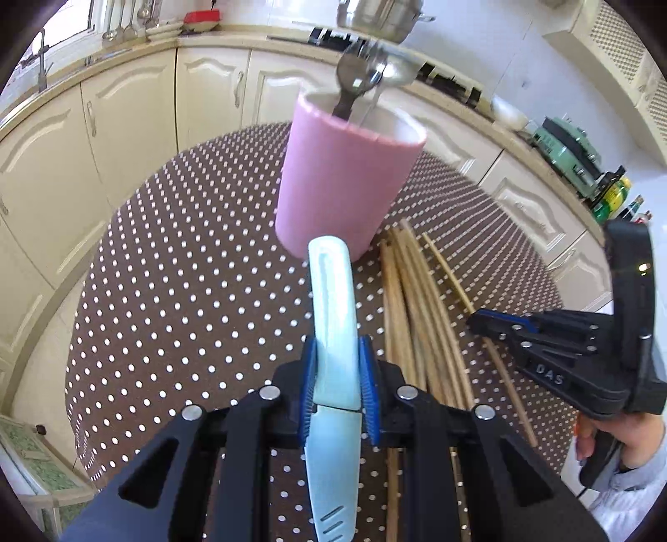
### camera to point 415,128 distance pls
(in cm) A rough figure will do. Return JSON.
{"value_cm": 13}

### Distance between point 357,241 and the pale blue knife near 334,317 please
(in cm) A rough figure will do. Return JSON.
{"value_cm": 7}

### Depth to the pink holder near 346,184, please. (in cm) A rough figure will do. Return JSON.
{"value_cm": 13}

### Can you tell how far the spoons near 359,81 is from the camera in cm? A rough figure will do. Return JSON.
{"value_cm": 13}

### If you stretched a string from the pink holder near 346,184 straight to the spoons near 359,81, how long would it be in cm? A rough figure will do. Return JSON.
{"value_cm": 8}

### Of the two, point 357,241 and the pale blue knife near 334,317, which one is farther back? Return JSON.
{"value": "point 357,241"}

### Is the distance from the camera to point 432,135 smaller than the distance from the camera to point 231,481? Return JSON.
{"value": false}

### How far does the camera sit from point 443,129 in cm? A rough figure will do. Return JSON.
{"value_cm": 55}

